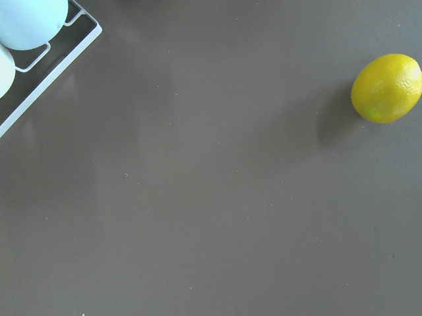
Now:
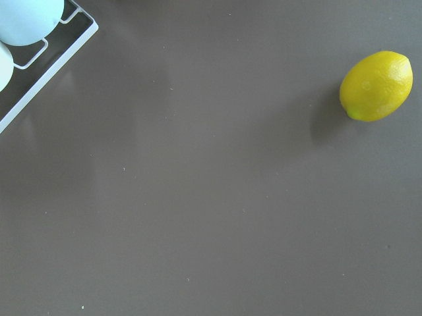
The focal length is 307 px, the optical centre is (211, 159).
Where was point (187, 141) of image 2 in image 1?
[191, 147]
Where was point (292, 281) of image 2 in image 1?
[296, 291]
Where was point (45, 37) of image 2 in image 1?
[49, 41]
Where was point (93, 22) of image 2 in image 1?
[97, 25]
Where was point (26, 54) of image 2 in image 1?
[28, 57]
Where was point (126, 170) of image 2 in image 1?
[128, 176]
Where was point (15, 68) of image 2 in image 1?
[17, 71]
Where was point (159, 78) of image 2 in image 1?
[163, 83]
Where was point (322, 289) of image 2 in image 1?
[326, 299]
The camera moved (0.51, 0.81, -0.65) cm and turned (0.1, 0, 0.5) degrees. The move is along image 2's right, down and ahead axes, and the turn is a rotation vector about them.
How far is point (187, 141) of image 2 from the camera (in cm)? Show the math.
Same point in image 1: (191, 147)
Lens distortion: small
Corrected for the turn = (191, 147) rotated by (-0.1, 0, -0.5) degrees = (191, 148)
Shift in y = 148 − 141 = 7 px, too small to triangulate
Estimated depth ≈ 36.5 cm
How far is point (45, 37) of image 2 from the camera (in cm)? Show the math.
Same point in image 1: (49, 41)
Lens distortion: small
Corrected for the turn = (49, 41) rotated by (-0.1, 0, -0.5) degrees = (48, 43)
Shift in y = 43 − 37 = 6 px, too small to triangulate
Estimated depth ≈ 36.3 cm
